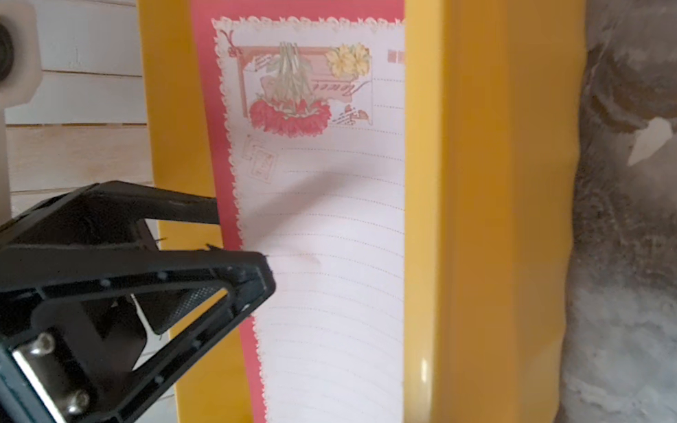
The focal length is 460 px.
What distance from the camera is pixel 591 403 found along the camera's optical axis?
12.6cm

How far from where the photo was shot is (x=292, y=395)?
0.642 feet

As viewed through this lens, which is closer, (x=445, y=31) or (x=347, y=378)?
(x=445, y=31)

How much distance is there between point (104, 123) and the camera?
1.765 feet

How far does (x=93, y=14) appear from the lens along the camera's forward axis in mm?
508

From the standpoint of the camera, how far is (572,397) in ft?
0.432

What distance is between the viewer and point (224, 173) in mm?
181

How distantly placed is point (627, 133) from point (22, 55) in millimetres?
182

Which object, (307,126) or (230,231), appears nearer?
(307,126)

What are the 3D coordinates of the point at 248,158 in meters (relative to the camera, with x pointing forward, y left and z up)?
(0.175, 0.031, 0.018)

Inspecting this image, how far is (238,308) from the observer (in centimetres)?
16.2

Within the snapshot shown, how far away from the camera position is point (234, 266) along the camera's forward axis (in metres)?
0.155

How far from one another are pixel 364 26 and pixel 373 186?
0.047m

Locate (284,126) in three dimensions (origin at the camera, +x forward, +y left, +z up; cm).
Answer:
(16.6, 1.7, 2.8)

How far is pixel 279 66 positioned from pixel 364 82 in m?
0.031

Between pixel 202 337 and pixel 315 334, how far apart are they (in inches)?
1.58

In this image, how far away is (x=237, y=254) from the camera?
15.6 cm

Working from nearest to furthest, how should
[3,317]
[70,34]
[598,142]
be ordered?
[598,142] → [3,317] → [70,34]

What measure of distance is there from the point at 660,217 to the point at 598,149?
0.023 metres

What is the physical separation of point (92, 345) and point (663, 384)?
0.162 m

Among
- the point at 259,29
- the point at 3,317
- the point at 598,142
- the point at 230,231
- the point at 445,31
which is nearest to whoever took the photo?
the point at 445,31

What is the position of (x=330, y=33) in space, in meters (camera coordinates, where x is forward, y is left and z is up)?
(0.149, 0.001, 0.053)

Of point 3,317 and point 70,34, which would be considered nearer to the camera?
point 3,317
